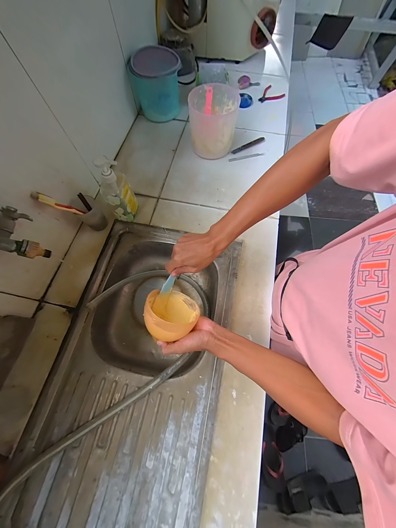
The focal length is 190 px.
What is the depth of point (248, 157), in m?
0.697
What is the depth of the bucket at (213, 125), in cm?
65.6
